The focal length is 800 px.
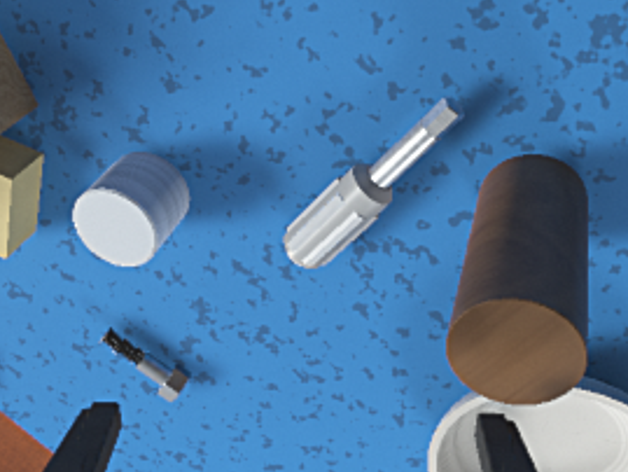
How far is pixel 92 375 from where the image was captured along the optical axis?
13.52 inches

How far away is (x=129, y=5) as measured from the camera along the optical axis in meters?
0.24

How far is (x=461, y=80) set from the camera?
0.23 metres

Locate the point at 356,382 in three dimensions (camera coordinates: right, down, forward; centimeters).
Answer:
(1.6, 5.5, 30.3)

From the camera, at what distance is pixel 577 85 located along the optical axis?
0.720 feet

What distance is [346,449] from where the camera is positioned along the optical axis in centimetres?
32.5

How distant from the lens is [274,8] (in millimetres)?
232

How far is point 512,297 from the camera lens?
0.18 m

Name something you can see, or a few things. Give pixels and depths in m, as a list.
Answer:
- cylinder [131, 209]: 0.252 m
- screwdriver [363, 192]: 0.238 m
- bolt [150, 365]: 0.317 m
- bowl [577, 463]: 0.289 m

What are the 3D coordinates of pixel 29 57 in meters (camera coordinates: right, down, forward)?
(-0.093, -0.058, 0.265)

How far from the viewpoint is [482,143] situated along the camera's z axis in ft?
0.78
